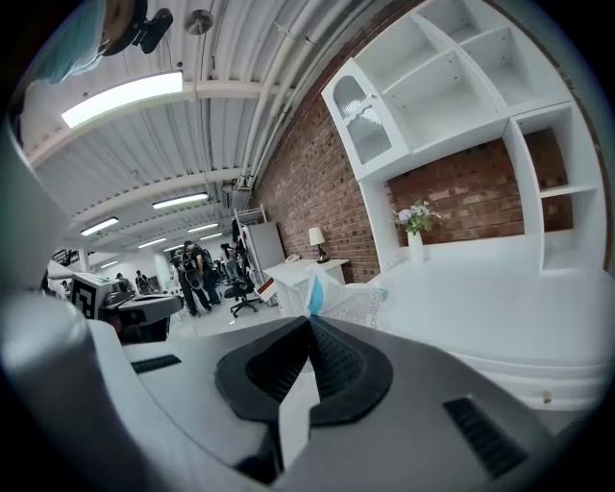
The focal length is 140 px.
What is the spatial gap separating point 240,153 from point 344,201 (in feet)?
7.653

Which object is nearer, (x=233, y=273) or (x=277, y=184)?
(x=277, y=184)

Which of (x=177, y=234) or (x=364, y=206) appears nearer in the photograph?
(x=364, y=206)

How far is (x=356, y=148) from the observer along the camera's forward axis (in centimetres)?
64.1

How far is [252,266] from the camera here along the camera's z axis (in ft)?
8.982

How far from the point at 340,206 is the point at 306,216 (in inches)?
24.67

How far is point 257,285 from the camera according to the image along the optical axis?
265.9 centimetres

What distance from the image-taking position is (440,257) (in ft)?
2.039

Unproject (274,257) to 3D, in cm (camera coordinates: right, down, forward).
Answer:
(-63.1, 21.5, 254.0)

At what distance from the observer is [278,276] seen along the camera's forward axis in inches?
58.69

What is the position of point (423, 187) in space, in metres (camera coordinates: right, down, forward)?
(0.652, -0.329, 0.679)

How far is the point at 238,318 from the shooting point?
7.249ft

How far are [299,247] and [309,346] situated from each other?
82.49 inches

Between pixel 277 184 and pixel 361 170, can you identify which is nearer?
pixel 361 170

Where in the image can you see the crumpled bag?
(345, 300)

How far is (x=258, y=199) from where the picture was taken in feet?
11.083

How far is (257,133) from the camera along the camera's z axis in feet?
5.938

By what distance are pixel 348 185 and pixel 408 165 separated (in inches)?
22.90
